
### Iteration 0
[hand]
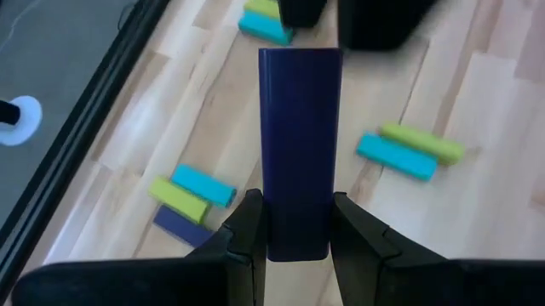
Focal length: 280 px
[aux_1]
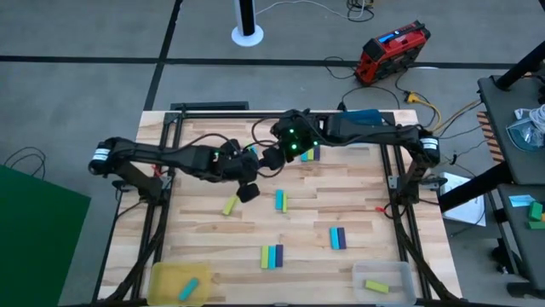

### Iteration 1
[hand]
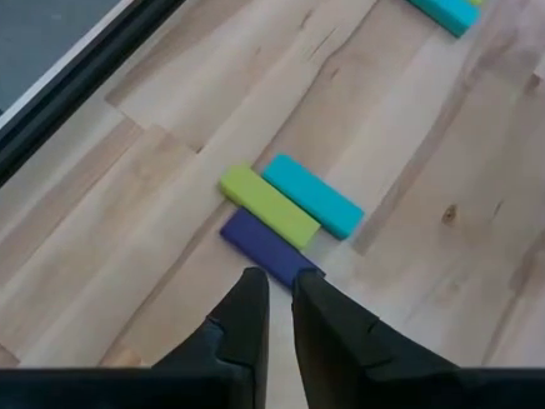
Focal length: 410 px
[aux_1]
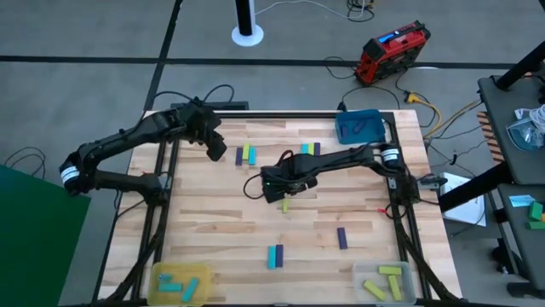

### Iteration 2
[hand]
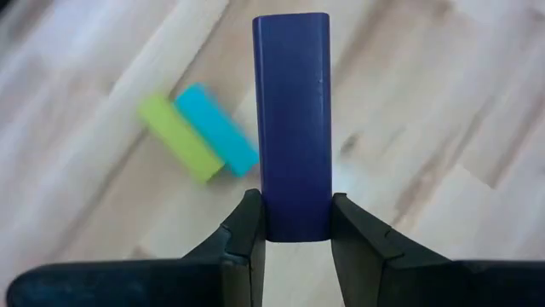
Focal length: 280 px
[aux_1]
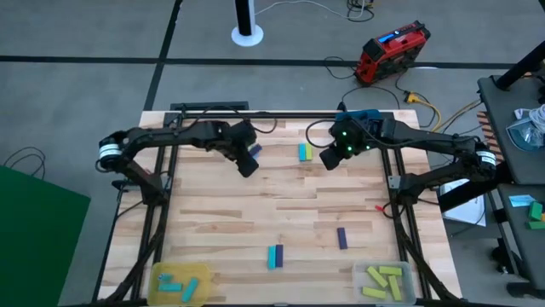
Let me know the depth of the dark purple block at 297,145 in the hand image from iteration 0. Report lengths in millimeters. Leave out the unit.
85

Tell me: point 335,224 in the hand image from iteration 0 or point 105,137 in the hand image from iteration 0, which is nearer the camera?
point 335,224 in the hand image from iteration 0

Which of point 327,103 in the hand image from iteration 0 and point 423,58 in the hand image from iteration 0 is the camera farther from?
point 423,58 in the hand image from iteration 0

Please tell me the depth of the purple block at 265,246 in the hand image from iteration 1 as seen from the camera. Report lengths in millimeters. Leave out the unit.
278

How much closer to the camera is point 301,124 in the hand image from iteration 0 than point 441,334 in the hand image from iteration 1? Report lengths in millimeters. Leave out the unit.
207

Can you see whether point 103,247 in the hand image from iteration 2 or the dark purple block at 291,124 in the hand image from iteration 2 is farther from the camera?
point 103,247 in the hand image from iteration 2

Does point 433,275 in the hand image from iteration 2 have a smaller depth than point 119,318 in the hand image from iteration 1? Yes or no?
yes

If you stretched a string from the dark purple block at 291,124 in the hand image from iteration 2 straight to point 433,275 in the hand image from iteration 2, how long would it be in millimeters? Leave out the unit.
56

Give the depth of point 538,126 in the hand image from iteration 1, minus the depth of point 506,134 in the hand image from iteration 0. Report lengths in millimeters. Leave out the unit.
72

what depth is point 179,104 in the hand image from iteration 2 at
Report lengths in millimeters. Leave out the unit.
205

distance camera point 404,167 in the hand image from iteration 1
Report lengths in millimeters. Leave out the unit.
323

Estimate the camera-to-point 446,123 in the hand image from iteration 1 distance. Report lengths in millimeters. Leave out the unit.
337

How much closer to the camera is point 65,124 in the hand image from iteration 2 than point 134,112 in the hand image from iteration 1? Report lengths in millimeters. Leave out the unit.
98

